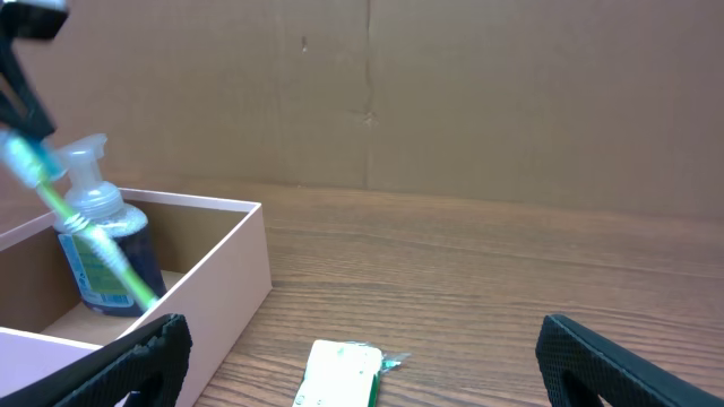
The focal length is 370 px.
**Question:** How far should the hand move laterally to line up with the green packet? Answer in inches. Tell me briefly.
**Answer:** The side-to-side move that centers the gripper on the green packet is 0.4 inches left.

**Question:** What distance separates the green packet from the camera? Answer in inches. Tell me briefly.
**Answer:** From the viewpoint of this photo, the green packet is 11.1 inches away.

